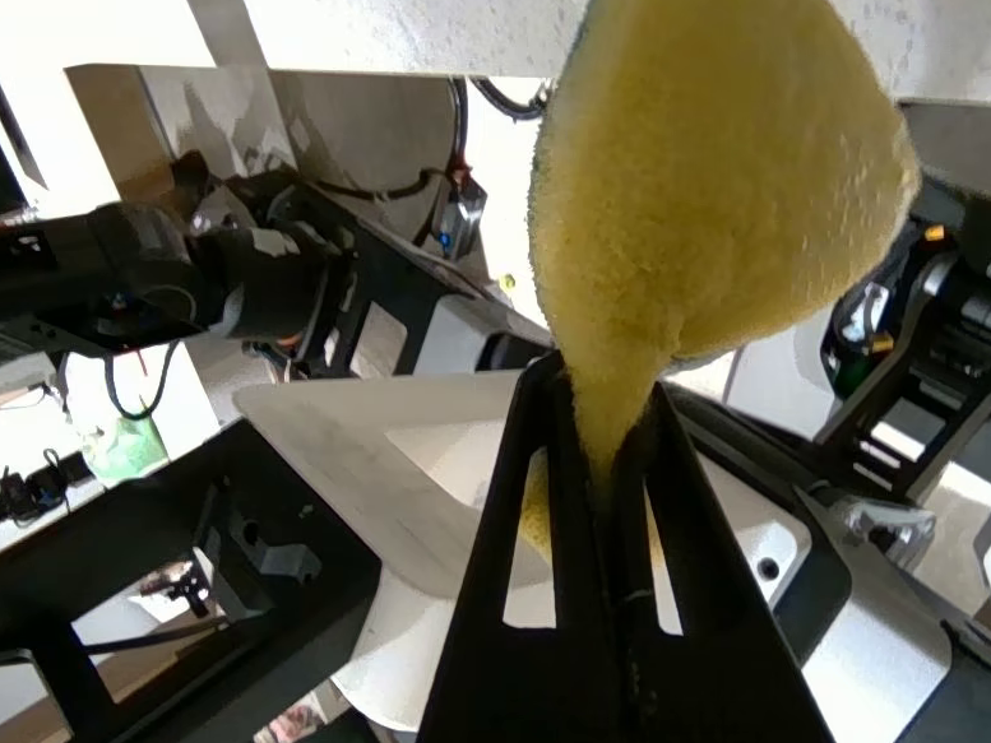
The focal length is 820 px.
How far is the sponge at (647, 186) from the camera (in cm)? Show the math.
Physical size ≈ 5.3 cm
Opposite edges: (533, 278), (847, 28)
Size in pixels = √((847 − 533)² + (278 − 28)²) = 401 px
Depth = focal length × physical size ÷ size in pixels = 820 × 5.3 ÷ 401 = 10.8 cm
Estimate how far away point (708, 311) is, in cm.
10.8
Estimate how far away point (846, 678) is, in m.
0.396
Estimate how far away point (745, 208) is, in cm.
10.6
